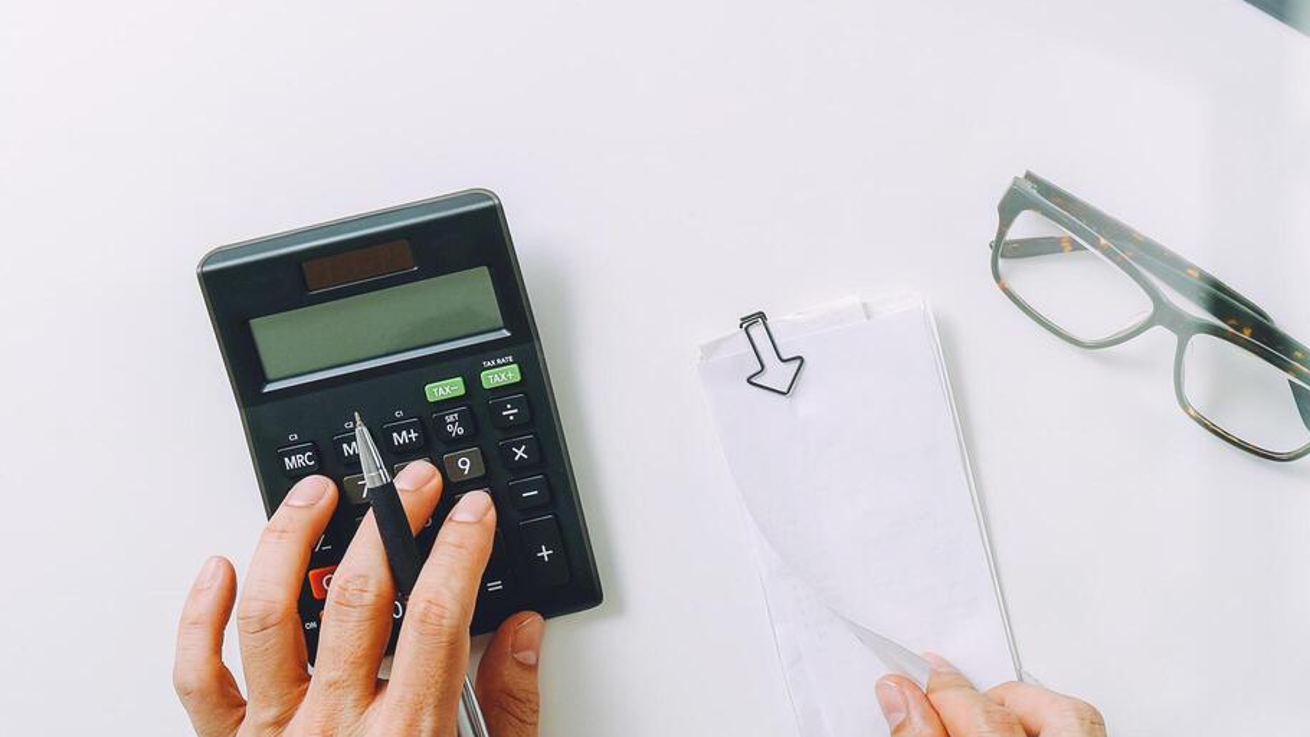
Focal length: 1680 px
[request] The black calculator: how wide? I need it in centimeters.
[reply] Probably around 11.2cm.
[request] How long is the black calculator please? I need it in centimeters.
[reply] I'd say 16.0cm.
